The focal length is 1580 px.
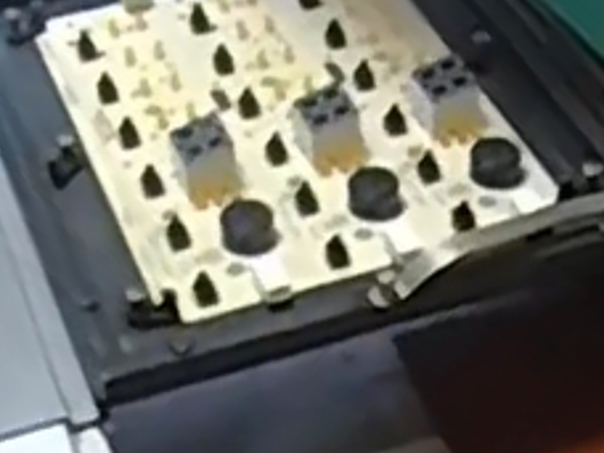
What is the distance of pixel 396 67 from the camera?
27.53 inches

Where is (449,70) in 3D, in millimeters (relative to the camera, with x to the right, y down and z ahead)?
(62, -65, 668)

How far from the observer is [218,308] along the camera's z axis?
23.13 inches

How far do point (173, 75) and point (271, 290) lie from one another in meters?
0.150

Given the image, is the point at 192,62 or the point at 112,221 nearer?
the point at 112,221

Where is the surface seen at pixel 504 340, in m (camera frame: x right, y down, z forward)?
(0.089, 0.050, 0.695)

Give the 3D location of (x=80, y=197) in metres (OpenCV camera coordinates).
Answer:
(-0.088, -0.011, 0.635)

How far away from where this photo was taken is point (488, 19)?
719 millimetres

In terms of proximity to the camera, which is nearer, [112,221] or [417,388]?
[112,221]

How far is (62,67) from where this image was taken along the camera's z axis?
0.705 meters

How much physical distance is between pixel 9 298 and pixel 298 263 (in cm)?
10.8

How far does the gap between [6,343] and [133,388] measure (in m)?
0.049

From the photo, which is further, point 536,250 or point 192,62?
point 192,62

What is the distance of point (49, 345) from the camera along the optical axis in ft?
1.854

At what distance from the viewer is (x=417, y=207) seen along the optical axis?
2.070ft

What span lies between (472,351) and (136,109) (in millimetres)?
181

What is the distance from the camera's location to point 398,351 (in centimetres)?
71.0

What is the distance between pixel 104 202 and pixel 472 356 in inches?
7.08

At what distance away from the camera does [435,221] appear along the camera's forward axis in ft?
2.051

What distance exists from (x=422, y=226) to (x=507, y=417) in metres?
0.106

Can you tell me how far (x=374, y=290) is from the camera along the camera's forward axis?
577 millimetres
